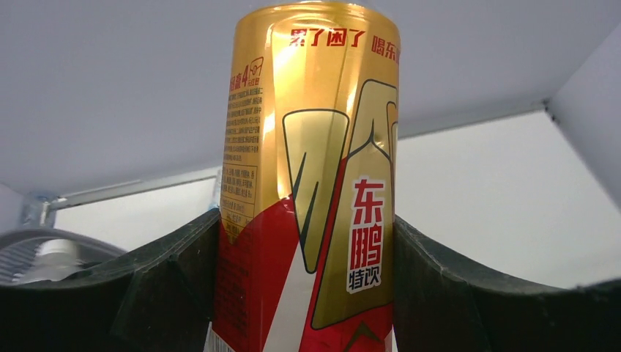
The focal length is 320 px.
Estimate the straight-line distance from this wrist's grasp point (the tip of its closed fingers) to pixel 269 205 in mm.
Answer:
55

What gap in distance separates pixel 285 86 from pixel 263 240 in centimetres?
4.7

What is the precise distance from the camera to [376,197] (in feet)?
0.344

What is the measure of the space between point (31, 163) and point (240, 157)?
26.83 inches

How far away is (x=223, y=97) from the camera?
0.543 m

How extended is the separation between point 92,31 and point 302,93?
44.4cm

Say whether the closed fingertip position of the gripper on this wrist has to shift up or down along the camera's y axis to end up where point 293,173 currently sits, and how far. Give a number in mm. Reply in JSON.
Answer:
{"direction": "up", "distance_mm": 18}

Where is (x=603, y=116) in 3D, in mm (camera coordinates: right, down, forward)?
(595, -131, 647)

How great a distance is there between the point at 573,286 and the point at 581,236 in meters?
0.102

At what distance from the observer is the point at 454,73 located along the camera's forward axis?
0.616 meters

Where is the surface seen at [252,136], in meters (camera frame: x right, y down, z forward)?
(-0.020, -0.014, 0.102)

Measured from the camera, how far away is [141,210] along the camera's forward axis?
2.120 ft

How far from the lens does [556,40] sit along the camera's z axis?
59.6 cm

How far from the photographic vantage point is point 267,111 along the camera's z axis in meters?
0.099

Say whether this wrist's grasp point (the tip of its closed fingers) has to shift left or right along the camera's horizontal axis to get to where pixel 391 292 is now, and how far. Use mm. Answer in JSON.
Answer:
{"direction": "right", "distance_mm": 32}

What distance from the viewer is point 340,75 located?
3.85 inches

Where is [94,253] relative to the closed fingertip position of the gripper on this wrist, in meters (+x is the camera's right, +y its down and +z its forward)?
(-0.210, 0.055, 0.158)

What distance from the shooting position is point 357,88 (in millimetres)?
100

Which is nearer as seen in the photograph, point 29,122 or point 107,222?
point 29,122

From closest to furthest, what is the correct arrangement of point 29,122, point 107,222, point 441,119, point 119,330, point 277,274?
point 119,330 → point 277,274 → point 29,122 → point 107,222 → point 441,119

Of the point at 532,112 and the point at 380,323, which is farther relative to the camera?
the point at 532,112

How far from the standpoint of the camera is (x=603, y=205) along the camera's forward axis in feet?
2.030

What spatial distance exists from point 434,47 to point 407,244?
21.13 inches

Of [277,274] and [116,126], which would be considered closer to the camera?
[277,274]

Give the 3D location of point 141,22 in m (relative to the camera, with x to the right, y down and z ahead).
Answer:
(-0.222, -0.202, 0.404)

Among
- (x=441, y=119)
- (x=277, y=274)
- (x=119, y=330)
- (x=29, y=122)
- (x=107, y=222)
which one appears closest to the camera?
(x=119, y=330)

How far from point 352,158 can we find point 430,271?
4.0 centimetres
